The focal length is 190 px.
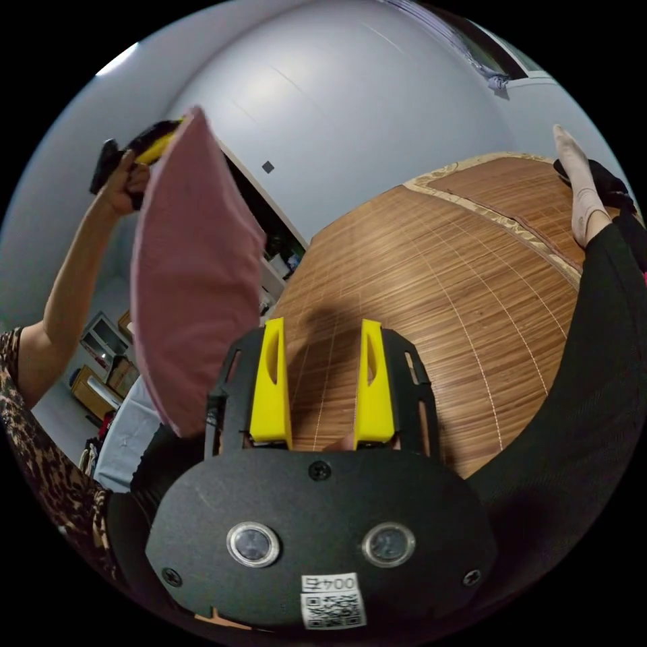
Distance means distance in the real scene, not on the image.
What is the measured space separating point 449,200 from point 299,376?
2.569ft

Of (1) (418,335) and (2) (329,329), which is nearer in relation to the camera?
(1) (418,335)

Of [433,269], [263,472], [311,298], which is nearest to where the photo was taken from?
[263,472]

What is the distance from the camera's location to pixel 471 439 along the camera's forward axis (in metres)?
0.14

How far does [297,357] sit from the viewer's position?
1.435ft

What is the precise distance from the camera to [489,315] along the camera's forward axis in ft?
0.69

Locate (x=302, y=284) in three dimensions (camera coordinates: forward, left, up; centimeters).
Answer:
(77.5, 8.9, 17.9)

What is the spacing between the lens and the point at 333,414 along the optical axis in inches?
10.86

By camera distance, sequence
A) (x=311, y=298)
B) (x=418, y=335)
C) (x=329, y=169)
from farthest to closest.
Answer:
(x=329, y=169) → (x=311, y=298) → (x=418, y=335)

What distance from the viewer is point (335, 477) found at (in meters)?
0.04

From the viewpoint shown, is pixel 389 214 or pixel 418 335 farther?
pixel 389 214

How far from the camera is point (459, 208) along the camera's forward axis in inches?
17.15

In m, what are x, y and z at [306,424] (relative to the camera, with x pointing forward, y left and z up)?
(0.291, 0.029, -0.164)

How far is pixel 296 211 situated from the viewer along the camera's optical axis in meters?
1.85

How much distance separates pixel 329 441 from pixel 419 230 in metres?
0.60

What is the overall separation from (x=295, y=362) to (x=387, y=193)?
1.32 meters

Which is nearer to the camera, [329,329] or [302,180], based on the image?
[329,329]

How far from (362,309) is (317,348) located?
5.29 inches

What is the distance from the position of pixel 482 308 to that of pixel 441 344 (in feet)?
0.30

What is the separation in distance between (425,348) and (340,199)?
6.278 ft

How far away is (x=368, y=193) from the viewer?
4.994 feet

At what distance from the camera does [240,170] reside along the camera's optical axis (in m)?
1.62

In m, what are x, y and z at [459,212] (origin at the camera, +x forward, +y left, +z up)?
(0.420, -0.414, 0.349)
